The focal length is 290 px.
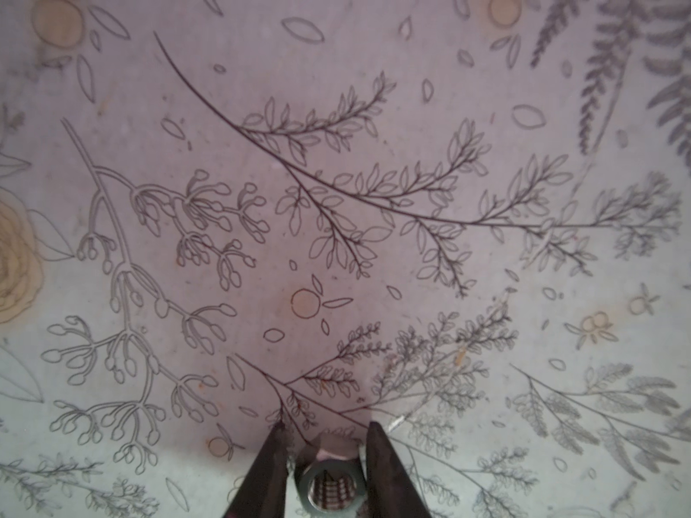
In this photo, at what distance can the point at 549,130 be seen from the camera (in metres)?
0.090

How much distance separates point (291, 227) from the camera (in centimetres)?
8.6

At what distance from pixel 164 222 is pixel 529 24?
115mm

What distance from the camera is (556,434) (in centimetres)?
10.5

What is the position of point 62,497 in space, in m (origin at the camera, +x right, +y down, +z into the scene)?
(-0.097, 0.077, 0.091)

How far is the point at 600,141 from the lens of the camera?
92 millimetres

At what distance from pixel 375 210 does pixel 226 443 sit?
0.087 meters

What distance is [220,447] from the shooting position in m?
0.094

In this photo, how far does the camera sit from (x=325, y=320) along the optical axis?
0.091 metres

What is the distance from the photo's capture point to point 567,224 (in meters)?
0.095

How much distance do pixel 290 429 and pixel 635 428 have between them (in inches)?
4.85

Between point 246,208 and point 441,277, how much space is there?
0.063 meters

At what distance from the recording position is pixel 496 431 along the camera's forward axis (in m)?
0.103

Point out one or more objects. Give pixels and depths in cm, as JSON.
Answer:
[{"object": "silver nut", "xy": [332, 481], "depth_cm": 9.0}]

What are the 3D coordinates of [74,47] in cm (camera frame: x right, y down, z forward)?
(-7.1, -5.2, 7.4)
